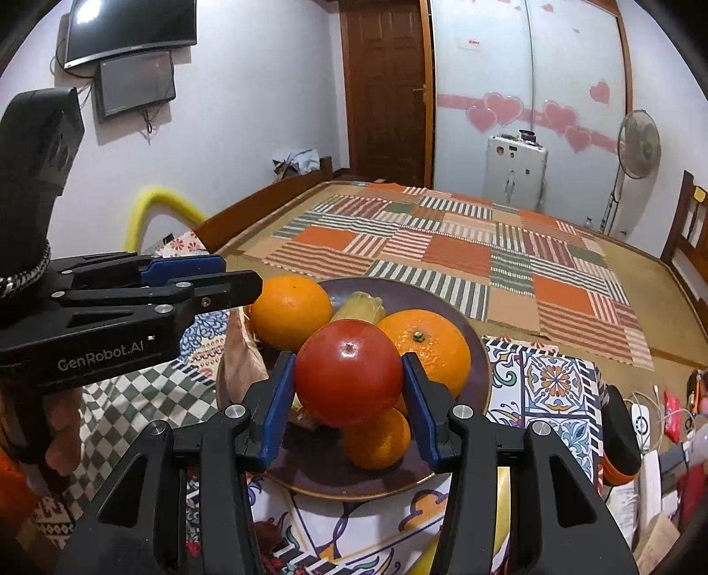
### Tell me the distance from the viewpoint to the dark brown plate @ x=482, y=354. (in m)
0.18

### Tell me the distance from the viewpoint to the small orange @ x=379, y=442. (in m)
0.12

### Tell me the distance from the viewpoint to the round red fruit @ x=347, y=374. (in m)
0.10

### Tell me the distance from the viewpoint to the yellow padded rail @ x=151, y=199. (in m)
1.02

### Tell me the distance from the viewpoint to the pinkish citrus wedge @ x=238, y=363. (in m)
0.15

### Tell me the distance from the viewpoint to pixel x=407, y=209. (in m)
0.95

